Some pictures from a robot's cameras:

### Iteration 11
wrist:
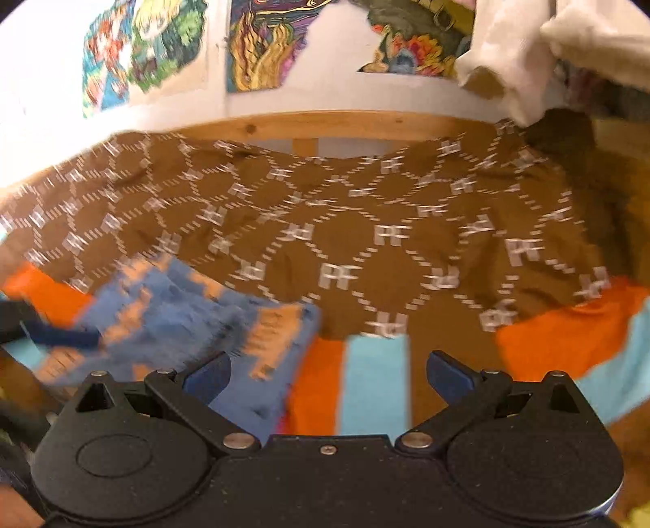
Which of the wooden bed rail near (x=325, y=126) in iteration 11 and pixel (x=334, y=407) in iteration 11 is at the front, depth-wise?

pixel (x=334, y=407) in iteration 11

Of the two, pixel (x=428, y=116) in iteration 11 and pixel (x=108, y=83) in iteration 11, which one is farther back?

pixel (x=108, y=83) in iteration 11


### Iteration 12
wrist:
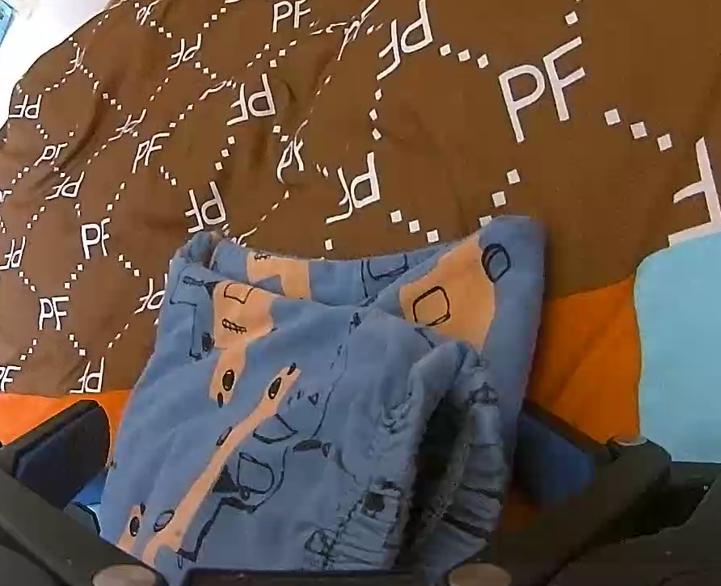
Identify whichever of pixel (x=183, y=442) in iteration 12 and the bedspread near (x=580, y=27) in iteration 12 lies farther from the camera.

pixel (x=183, y=442) in iteration 12

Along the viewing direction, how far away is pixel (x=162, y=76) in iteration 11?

approximately 54.6 cm

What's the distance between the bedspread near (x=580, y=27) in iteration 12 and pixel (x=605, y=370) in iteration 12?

approximately 10.9 cm

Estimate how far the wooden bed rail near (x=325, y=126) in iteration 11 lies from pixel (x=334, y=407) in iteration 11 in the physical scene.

approximately 49.5 cm

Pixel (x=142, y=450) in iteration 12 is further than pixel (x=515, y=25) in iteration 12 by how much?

approximately 6.0 cm

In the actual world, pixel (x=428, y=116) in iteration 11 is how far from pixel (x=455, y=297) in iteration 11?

approximately 38.2 cm

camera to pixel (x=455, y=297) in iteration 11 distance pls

approximately 26.1 cm

